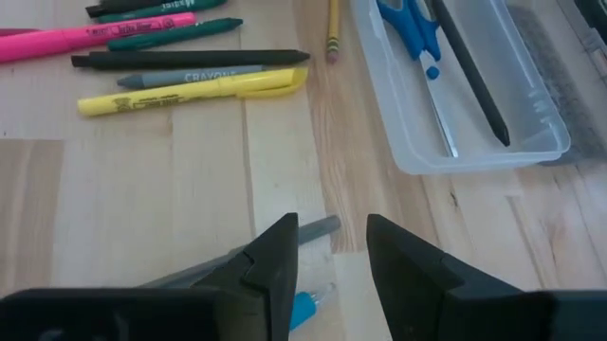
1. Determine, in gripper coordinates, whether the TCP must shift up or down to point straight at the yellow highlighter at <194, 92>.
up
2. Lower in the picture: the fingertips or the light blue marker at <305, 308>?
the light blue marker at <305, 308>
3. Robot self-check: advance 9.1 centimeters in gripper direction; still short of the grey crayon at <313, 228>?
no
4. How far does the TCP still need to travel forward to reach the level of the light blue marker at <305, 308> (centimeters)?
around 2.7 centimeters
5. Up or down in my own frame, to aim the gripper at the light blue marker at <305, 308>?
down
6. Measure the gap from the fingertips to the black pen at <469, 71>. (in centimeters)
around 22.0 centimeters
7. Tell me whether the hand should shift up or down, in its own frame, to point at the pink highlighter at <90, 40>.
up
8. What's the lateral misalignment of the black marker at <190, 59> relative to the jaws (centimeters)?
left by 8.4 centimeters
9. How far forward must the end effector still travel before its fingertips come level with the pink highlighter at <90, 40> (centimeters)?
around 9.8 centimeters
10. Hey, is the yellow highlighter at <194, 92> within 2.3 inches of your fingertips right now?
no
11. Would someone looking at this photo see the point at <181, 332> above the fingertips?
no
